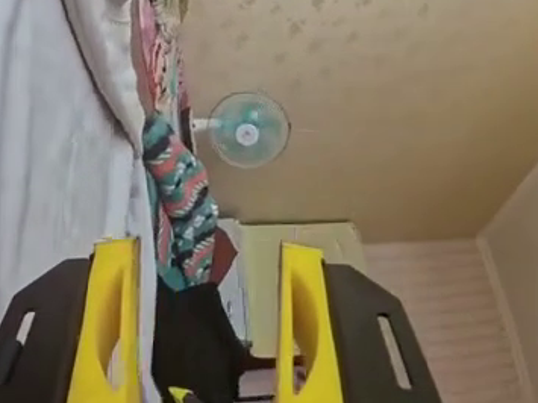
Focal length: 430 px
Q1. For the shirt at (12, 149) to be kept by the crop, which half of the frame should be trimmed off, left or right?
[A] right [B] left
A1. [A]

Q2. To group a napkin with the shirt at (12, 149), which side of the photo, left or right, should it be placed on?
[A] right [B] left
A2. [B]

